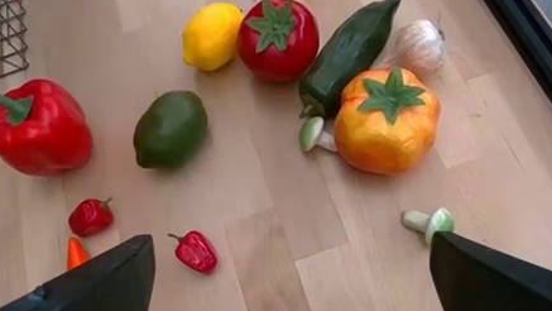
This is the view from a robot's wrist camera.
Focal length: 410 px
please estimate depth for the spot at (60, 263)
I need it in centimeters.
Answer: Roughly 35.7 cm
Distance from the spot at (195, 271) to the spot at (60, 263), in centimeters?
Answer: Roughly 13.7 cm
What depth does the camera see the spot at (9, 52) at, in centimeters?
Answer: Roughly 45.9 cm
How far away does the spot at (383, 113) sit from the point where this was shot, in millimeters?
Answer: Roughly 301 mm
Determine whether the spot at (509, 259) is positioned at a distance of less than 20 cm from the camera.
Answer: Yep
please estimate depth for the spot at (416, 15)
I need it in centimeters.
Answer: Roughly 40.2 cm
